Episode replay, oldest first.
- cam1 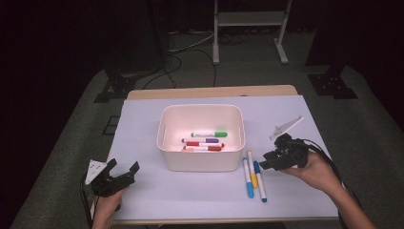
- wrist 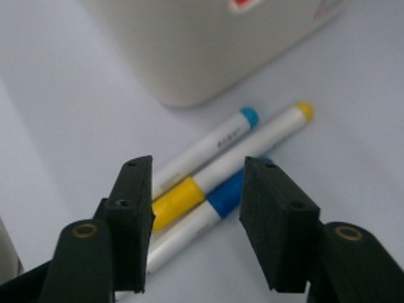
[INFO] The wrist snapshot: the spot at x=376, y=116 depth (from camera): 21.2cm
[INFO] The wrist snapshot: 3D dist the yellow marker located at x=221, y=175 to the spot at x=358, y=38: 14.1cm
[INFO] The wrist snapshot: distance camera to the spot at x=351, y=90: 21.8cm
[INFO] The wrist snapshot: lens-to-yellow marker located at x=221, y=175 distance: 19.3cm
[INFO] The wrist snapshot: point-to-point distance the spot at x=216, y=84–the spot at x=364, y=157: 10.5cm
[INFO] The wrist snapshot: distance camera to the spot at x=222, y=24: 14.1cm
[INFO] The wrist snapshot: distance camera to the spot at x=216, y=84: 19.8cm
